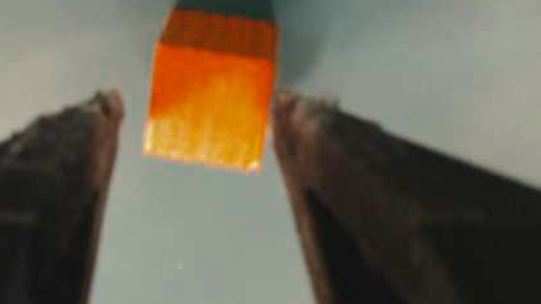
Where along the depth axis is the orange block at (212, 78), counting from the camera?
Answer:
approximately 14.5 cm
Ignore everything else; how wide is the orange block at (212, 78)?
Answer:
approximately 2.1 cm
